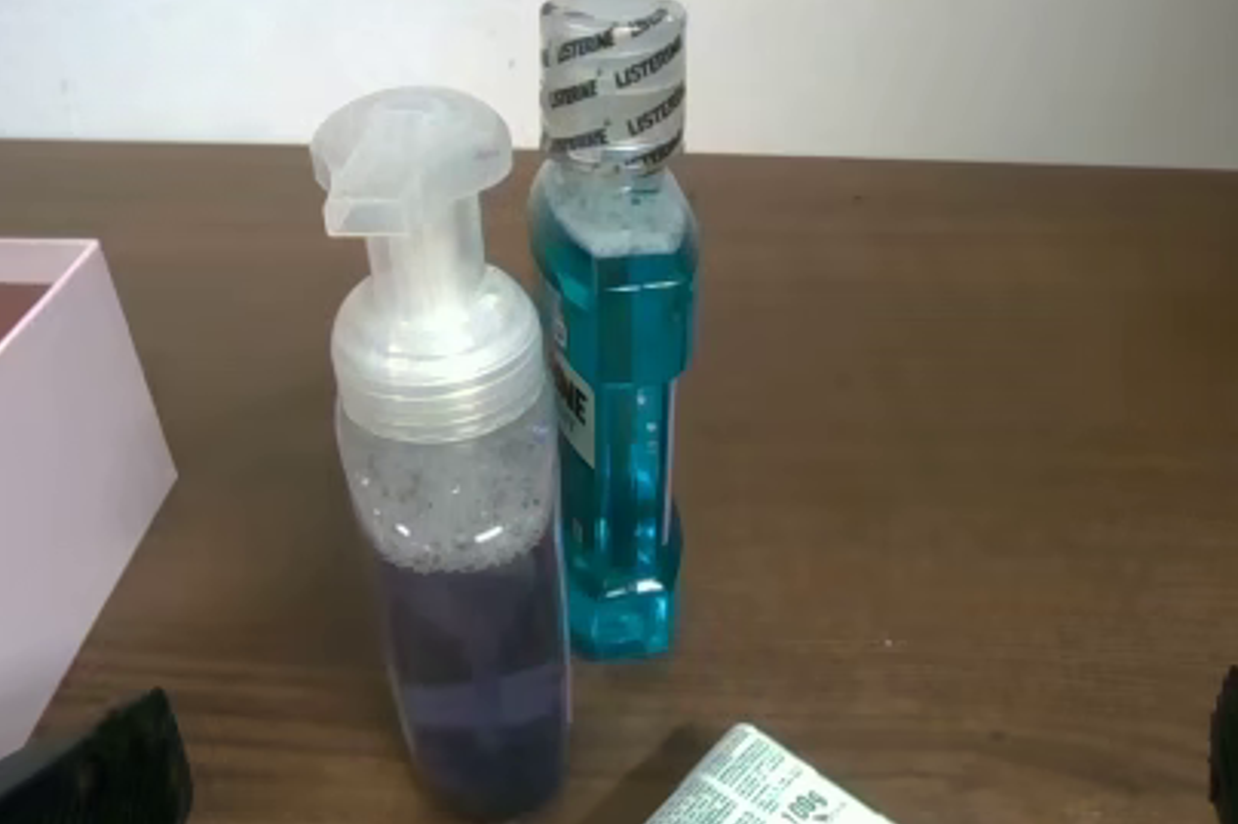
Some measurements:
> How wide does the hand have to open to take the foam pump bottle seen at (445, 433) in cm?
About 4.1 cm.
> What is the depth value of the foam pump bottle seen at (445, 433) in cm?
It's 18.4 cm away.
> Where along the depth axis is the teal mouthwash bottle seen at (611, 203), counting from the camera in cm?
Its depth is about 21.4 cm.
